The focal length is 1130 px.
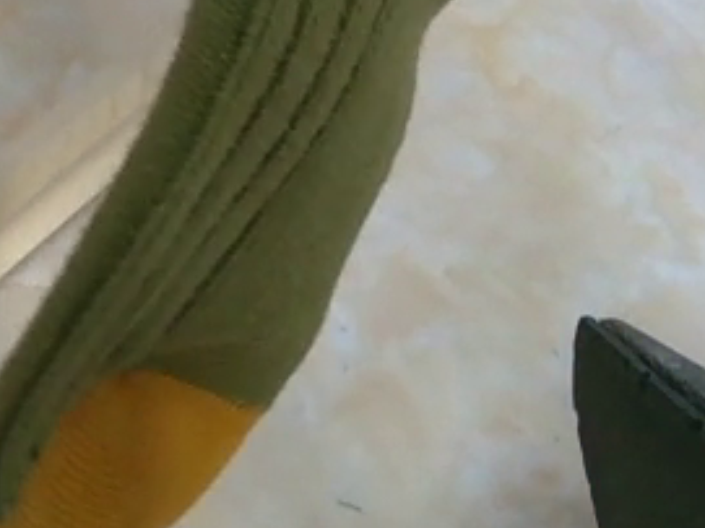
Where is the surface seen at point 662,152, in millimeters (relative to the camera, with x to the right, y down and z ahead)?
(108, -40, 409)

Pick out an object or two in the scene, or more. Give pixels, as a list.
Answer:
- olive sock (297, 128)

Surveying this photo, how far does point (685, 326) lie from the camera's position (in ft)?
1.223

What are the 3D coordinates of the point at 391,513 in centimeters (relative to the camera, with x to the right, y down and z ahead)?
(1.0, 7.0, 32.5)

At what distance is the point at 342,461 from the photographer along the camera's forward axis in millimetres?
331

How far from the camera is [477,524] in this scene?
327 mm

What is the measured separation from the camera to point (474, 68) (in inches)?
16.45

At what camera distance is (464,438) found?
340mm

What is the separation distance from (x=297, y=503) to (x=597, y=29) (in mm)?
223

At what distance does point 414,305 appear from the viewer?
36.1 cm

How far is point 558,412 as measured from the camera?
0.350 m

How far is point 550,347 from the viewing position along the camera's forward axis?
1.185ft
